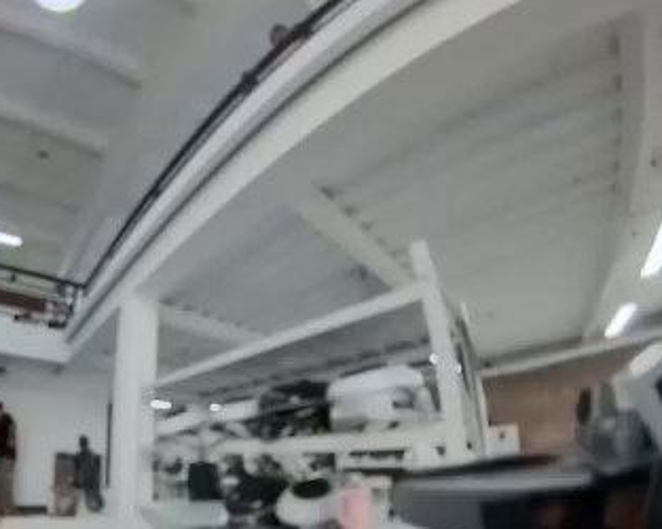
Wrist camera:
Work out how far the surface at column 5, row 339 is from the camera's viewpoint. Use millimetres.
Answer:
2520 millimetres
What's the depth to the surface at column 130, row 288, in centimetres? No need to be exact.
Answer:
216 centimetres
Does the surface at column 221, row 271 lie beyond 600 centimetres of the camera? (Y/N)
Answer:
N
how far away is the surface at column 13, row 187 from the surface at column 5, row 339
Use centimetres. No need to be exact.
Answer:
357 centimetres
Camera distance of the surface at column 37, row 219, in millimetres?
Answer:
5042 millimetres
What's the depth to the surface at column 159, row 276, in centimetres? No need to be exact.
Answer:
204 centimetres
